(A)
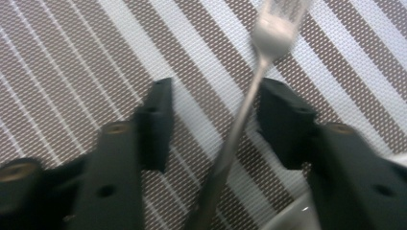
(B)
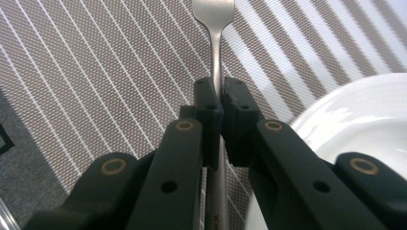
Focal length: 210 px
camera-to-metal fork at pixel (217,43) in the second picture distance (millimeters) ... 126
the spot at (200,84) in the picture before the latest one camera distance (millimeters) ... 110
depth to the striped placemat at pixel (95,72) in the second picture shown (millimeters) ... 147
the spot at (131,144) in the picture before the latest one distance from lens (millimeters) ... 68
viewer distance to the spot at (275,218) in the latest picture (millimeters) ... 67
